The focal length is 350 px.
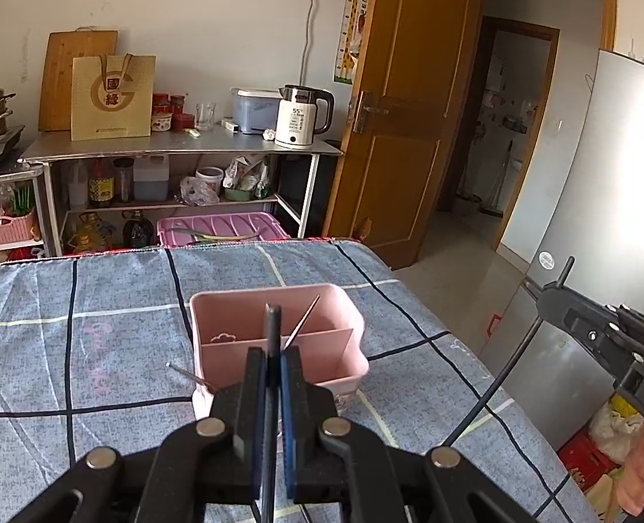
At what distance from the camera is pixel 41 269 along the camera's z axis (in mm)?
433

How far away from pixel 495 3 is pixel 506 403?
336.3cm

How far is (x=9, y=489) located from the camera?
0.578ft

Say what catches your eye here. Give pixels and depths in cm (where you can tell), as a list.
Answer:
- kettle (302, 115): 122.4 cm
- fridge (621, 216)
- wooden door (408, 101): 146.8 cm
- pink divided utensil holder (237, 357)
- blue checked cloth (75, 360): 33.3 cm

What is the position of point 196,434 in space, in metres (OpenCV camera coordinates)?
(-0.029, 0.041, 0.073)

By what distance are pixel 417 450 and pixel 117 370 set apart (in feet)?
1.17

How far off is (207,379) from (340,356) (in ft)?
0.43

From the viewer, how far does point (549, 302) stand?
16.4cm

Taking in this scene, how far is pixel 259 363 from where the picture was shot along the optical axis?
0.11 meters

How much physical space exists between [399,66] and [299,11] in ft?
1.83

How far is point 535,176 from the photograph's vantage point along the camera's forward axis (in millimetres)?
2448

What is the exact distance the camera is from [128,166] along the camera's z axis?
1.29 meters

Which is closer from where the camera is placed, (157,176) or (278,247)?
(278,247)

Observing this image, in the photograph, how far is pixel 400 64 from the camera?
1.33m

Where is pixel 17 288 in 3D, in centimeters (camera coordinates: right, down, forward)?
(-45.7, 4.1, 38.9)

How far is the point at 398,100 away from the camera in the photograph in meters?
1.43

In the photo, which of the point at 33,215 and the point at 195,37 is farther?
the point at 195,37

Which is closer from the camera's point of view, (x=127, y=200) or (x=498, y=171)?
(x=127, y=200)
